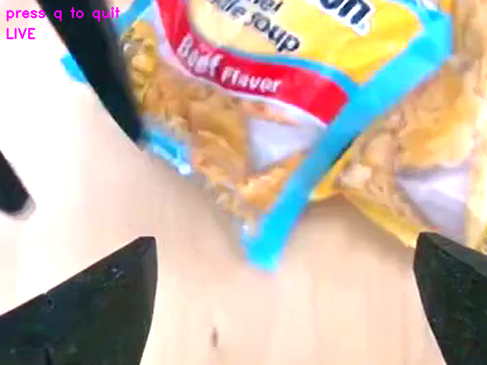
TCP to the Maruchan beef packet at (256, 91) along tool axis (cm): 9
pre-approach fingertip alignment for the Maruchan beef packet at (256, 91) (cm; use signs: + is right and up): (-1, 3)
